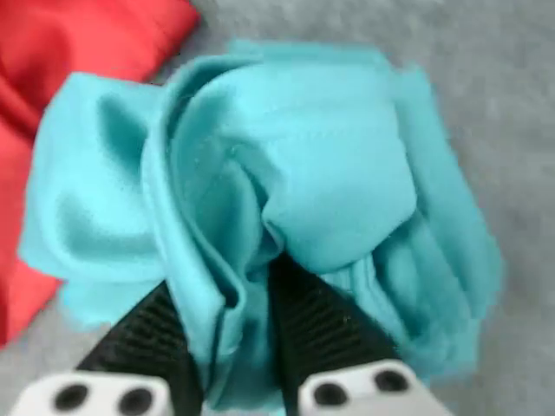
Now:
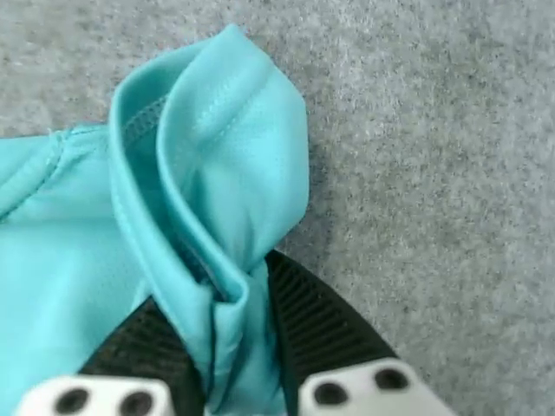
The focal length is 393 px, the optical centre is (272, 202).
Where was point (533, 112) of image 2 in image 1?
out of view
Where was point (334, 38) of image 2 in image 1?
[403, 14]
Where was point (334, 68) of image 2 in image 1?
[403, 50]
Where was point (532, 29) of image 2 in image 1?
out of view
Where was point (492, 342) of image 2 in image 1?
out of view
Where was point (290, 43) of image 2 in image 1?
[354, 28]
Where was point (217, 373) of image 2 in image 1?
moved
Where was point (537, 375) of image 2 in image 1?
out of view
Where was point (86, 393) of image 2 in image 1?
on the gripper
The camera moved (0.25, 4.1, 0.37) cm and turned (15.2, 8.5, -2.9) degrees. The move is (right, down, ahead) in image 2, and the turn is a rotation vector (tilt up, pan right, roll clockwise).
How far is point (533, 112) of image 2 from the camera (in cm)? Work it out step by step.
Same point in image 1: out of view, so can't triangulate
Depth: about 17.3 cm
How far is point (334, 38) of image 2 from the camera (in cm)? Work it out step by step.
Same point in image 1: (403, 14)
Lens distortion: small
With the camera's turn undone = (403, 14) rotated by (-15.2, -8.5, 2.9) degrees = (339, 139)
Parallax in y = 139 - 38 = 101 px
Pixels from centre = 139 - 202 = -63 px
Depth = (focal length * move down - pixels from centre * move ahead) / parallax = (393 * 4.1 - (-63) * 0.37) / 101 = (1611.3 - (-23.31)) / 101 = 1634.61 / 101 = 16.2 cm
